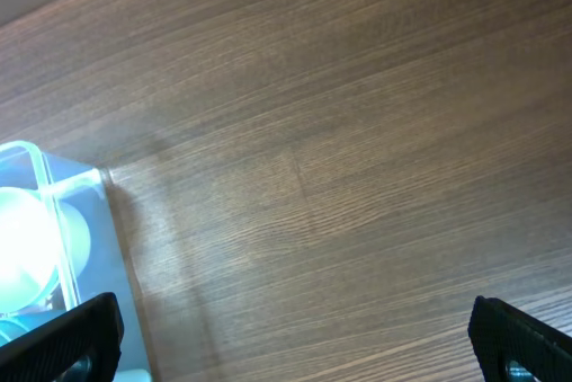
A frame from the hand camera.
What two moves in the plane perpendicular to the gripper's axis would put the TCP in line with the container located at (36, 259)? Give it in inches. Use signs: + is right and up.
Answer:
(-11.5, -6.8)
